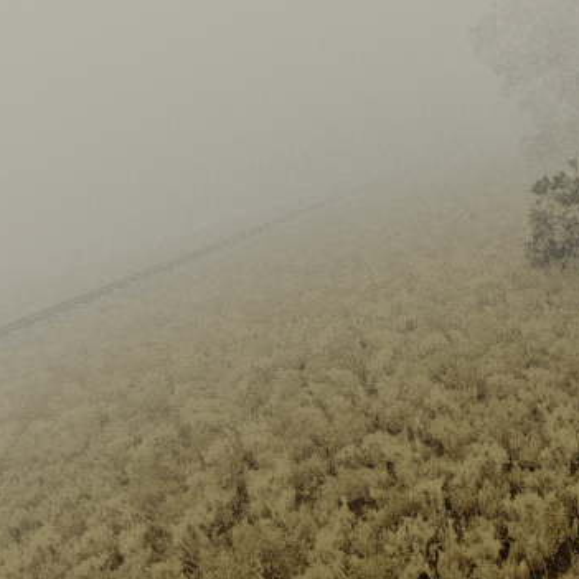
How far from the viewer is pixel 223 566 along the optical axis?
6.76m

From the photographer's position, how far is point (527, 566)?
5527 mm

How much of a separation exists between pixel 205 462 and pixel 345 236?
69.0 feet

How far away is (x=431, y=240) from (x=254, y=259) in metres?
10.8

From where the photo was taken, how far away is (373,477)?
25.5 feet

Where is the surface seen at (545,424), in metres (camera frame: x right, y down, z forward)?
(4.08, 2.15, 8.07)

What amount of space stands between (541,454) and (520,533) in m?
1.10

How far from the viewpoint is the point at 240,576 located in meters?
6.74

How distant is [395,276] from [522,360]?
8.42m

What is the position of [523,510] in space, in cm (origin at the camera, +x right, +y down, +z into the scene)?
(272, 254, 596)

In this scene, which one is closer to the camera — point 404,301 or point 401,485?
point 401,485

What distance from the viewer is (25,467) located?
480 inches

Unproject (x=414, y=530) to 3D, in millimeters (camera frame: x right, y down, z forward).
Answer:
(1502, 2800, 6253)

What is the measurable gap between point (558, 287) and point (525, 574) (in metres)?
8.96

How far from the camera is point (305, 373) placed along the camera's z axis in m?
12.5

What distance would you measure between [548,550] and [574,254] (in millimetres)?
11011

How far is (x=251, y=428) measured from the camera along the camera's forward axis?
10.0 meters

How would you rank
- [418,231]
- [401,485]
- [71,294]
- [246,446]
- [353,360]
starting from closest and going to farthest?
[401,485] → [246,446] → [353,360] → [418,231] → [71,294]

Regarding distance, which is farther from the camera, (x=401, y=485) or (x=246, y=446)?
(x=246, y=446)

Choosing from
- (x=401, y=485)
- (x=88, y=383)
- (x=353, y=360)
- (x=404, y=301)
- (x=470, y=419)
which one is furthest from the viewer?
(x=88, y=383)

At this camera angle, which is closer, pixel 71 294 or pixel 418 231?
pixel 418 231
